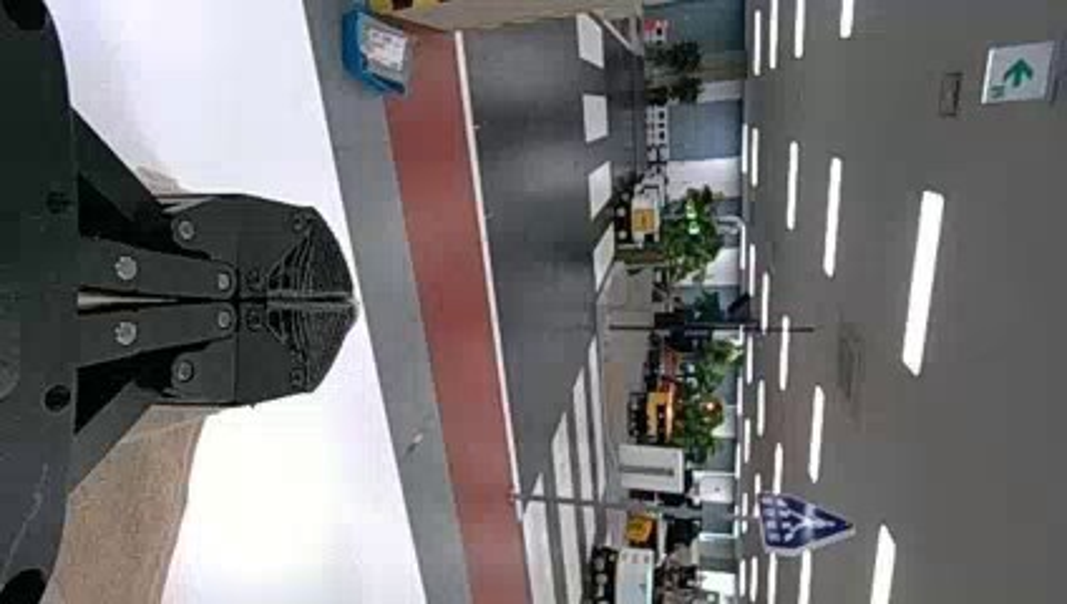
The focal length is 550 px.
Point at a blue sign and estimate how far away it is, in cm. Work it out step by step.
Location: (801, 527)
Edge pixels: (763, 524), (851, 524)
Size in the image = 851 - 763 = 88 px
Physical size ≈ 47.0 cm
Depth = focal length * physical size / size in the image = 550 * 47.0 / 88 = 293.8 cm
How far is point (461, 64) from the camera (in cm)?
290.1
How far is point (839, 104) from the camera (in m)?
5.637
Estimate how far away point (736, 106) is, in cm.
1394.0
